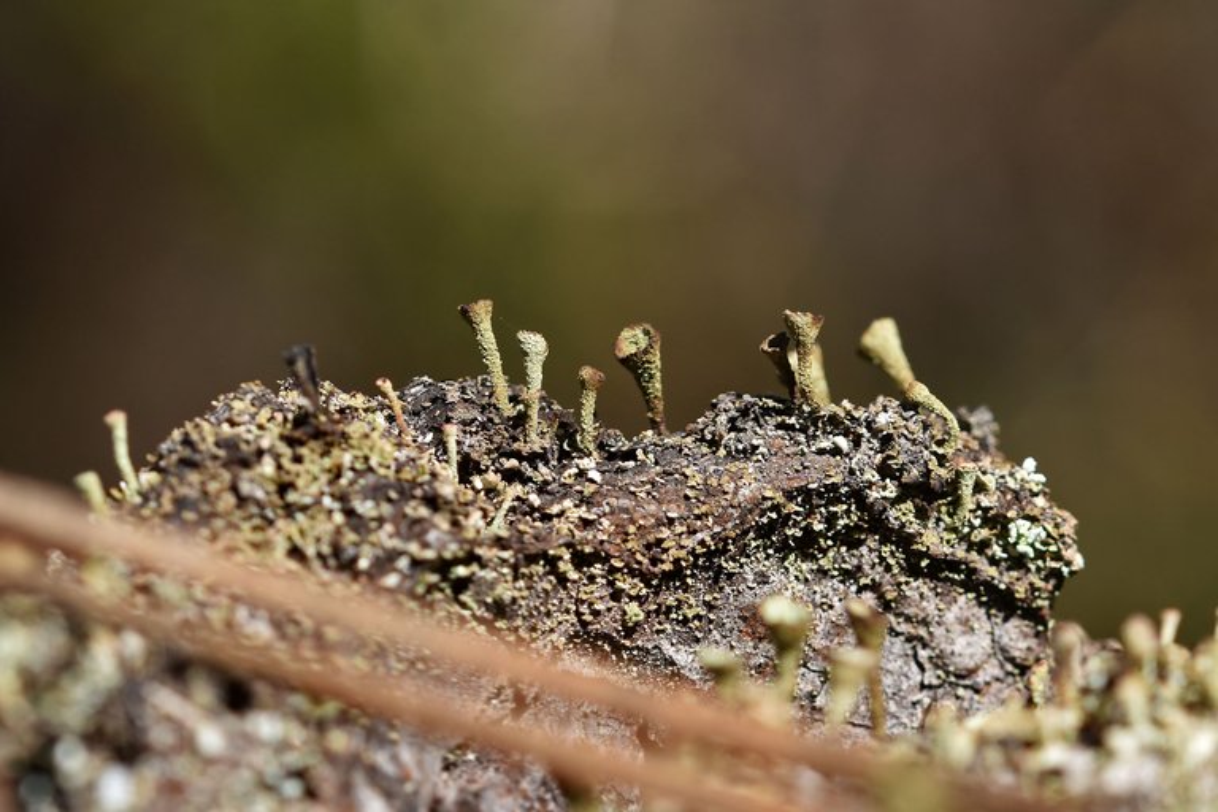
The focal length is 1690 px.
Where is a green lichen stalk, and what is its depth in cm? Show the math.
Location: (489, 349)
Edges: (474, 302), (506, 413)
Size in pixels = √((506 - 474)² + (413 - 302)²) = 116 px
Real size ≈ 1.1 cm
Depth = focal length × real size / size in pixels = 1690 × 1.1 / 116 = 16.0 cm
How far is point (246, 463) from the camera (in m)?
0.138
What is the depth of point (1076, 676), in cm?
14.0
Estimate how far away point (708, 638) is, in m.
0.157
